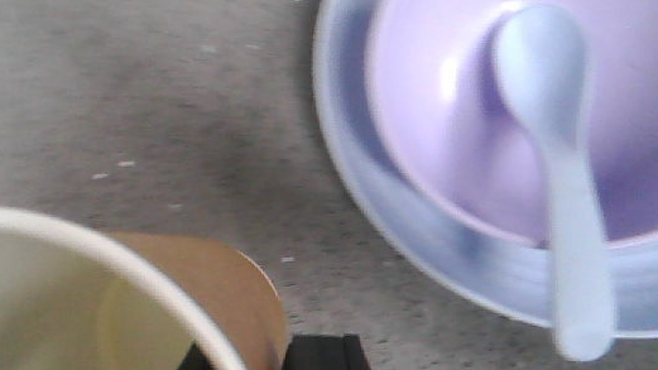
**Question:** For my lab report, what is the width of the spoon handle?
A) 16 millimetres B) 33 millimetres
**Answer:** A

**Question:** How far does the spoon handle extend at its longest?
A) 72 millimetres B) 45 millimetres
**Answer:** A

